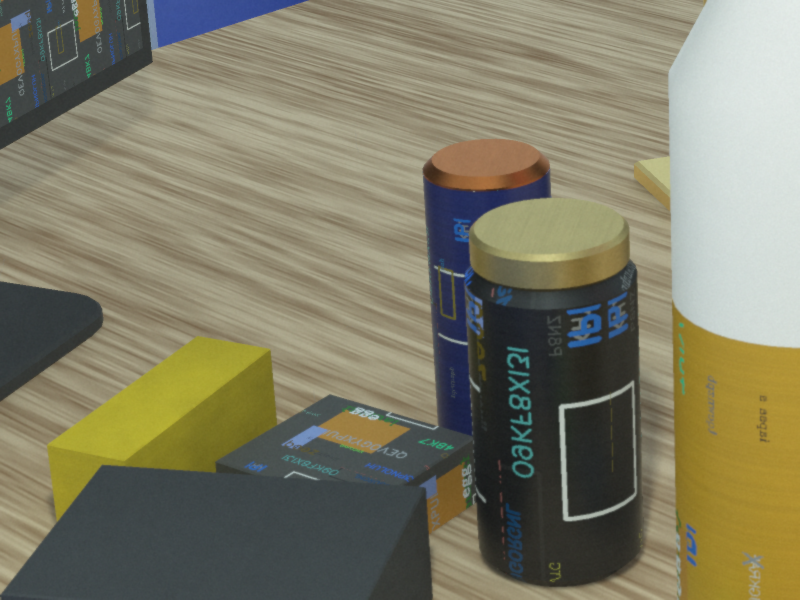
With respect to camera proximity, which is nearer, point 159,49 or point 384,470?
point 384,470

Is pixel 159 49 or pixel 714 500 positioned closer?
pixel 714 500

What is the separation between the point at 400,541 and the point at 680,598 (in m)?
0.108

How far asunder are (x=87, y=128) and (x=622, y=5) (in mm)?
390

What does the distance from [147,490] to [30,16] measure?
0.394 metres

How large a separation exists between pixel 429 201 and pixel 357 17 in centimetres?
67.1

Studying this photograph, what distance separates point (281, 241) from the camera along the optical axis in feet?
4.299

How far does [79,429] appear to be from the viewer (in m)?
1.008

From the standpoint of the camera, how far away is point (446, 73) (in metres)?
1.552

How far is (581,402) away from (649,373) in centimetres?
21.5

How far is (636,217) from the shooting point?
131.1 centimetres

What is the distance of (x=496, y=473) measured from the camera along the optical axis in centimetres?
94.9

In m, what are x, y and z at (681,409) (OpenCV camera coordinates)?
(0.095, 0.037, 0.832)

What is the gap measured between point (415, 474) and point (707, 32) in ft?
0.910

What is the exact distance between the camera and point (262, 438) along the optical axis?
1.029 m

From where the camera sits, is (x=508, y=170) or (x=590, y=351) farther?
(x=508, y=170)

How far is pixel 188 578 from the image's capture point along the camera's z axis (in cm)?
88.6

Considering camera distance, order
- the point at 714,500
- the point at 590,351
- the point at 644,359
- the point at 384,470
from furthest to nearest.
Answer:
the point at 644,359
the point at 384,470
the point at 590,351
the point at 714,500

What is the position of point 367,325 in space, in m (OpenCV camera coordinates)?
(-0.016, 0.012, 1.204)

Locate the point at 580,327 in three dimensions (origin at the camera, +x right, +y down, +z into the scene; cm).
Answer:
(6.7, 1.0, 91.3)

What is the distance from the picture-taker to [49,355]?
3.861 ft

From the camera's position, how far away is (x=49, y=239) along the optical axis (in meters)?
1.333

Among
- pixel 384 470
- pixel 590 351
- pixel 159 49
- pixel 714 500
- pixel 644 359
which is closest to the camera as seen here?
pixel 714 500
